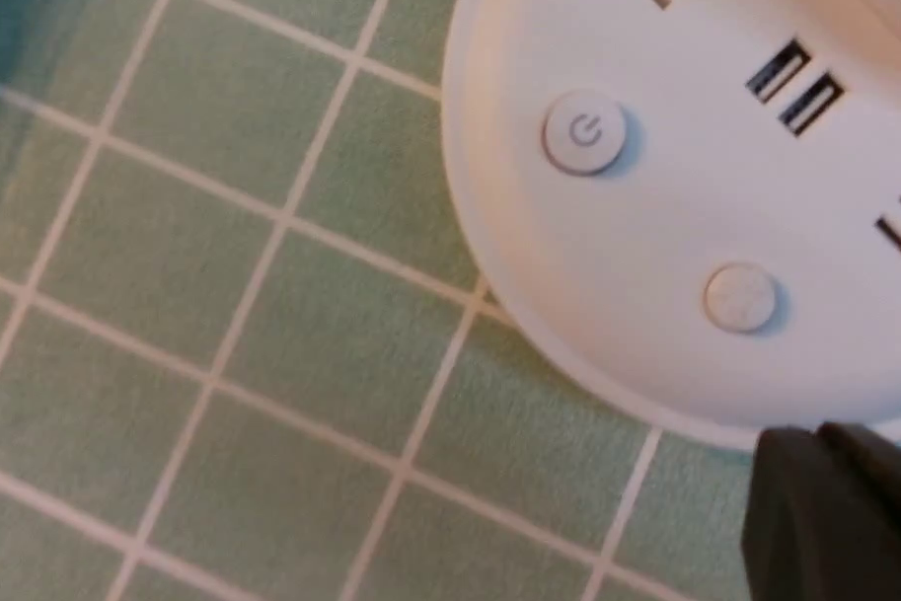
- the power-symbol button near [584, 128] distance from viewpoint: 16.7 centimetres
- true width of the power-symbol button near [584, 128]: 1.5 centimetres
